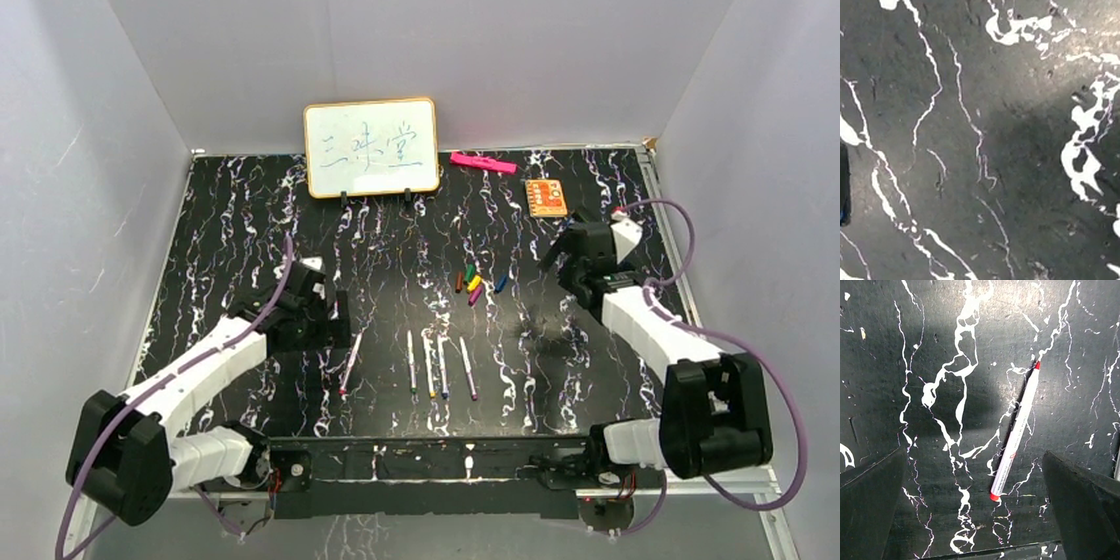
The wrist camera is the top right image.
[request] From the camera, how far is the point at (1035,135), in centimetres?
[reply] approximately 22.4 centimetres
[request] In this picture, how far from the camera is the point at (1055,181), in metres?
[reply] approximately 0.225 metres
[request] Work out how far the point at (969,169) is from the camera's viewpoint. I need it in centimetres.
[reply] approximately 23.9 centimetres
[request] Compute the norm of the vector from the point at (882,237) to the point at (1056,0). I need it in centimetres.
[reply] approximately 14.9 centimetres
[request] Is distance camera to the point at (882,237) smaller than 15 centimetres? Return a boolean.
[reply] false
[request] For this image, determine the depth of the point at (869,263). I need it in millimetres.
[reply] approximately 269 millimetres
